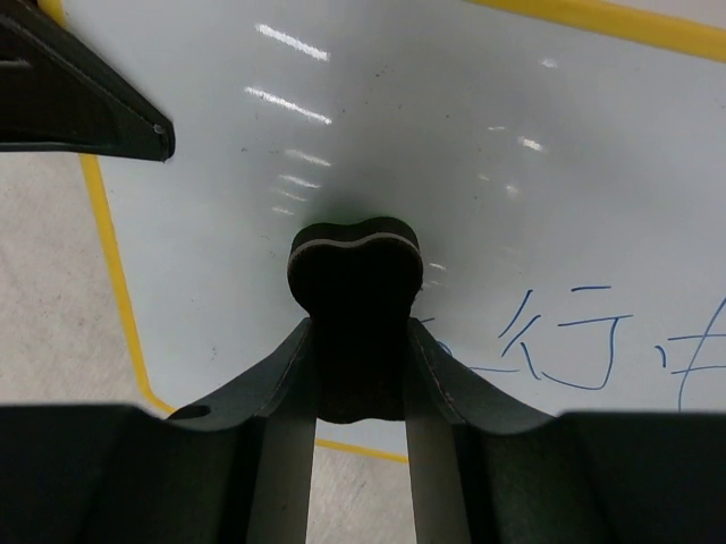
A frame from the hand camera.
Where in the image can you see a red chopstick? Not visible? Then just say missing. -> missing
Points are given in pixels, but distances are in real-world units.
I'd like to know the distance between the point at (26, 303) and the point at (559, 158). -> approx. 275 millimeters
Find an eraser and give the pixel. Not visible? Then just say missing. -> (354, 258)
